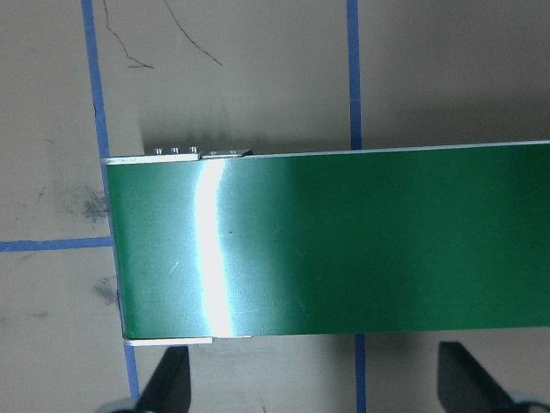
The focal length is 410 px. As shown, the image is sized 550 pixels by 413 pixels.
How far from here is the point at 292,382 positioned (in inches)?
16.94

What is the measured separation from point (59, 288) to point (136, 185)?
17.9cm

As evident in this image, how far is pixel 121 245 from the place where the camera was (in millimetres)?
341

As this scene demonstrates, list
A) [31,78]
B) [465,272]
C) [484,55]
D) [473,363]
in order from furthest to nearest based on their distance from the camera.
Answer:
[31,78]
[484,55]
[465,272]
[473,363]

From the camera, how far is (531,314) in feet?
1.09

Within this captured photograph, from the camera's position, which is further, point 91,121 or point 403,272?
point 91,121

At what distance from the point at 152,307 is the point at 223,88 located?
208mm

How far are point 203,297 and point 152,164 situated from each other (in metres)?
0.12

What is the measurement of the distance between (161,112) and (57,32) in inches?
4.76

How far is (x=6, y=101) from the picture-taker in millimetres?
397

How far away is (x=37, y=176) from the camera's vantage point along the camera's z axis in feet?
1.34

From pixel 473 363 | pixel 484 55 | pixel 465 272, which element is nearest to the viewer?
pixel 473 363

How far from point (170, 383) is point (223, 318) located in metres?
0.23

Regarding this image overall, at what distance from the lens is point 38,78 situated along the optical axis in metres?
0.39

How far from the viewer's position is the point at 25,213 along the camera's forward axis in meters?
0.41

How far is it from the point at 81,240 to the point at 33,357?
0.477ft

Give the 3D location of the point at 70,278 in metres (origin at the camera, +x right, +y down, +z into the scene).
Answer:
(-0.211, 0.075, 0.424)

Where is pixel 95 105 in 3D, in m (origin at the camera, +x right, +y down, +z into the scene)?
(-0.172, -0.097, 0.393)

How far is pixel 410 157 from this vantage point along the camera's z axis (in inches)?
12.55

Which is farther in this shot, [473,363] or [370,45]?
[370,45]

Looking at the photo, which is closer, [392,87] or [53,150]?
[392,87]

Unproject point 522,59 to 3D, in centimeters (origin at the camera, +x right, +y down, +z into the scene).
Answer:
(22.5, -13.4, 36.5)

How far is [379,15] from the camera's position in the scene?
366 millimetres
